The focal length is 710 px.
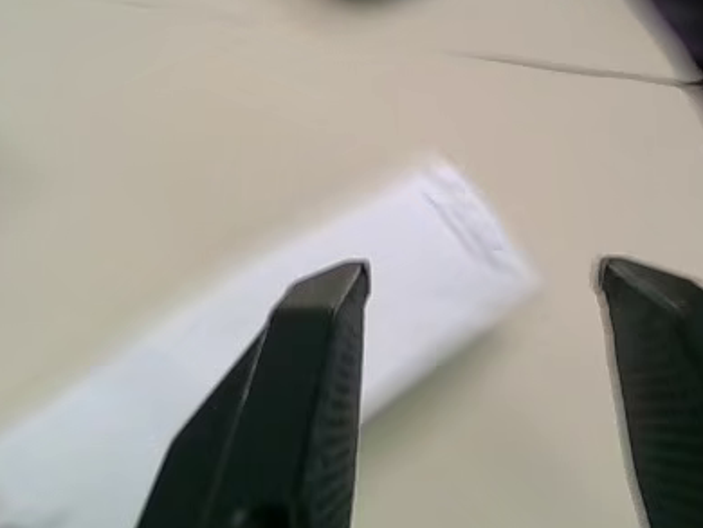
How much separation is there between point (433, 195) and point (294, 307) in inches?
5.39

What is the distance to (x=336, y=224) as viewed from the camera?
7.81 inches

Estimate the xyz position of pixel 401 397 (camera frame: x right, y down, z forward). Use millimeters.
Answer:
(11, 27, 148)

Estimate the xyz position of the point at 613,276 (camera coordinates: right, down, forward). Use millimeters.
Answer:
(35, 2, 93)

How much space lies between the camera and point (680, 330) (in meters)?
0.071

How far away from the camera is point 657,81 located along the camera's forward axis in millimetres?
316

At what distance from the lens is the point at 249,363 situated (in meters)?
0.077

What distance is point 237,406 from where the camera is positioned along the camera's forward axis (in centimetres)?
7.1

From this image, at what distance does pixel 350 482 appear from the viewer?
0.083 meters

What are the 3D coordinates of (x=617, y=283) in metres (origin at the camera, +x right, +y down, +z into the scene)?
(0.034, 0.003, 0.089)

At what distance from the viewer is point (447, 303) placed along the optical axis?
0.178 m

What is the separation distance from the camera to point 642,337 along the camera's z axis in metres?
0.081

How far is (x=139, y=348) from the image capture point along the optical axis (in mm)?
166
